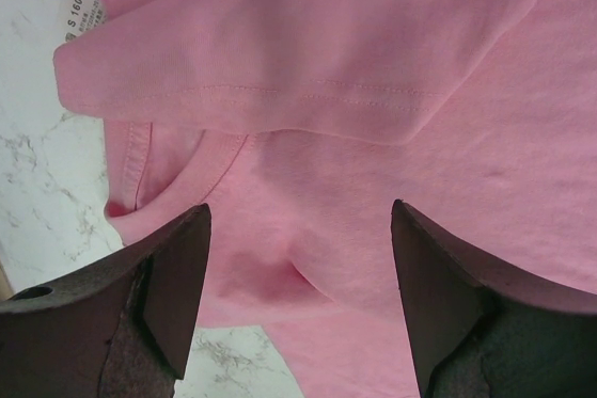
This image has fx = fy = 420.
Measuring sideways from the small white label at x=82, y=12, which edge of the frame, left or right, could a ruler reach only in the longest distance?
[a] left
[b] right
[b]

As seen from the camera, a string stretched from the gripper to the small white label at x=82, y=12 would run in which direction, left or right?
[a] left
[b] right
[a]

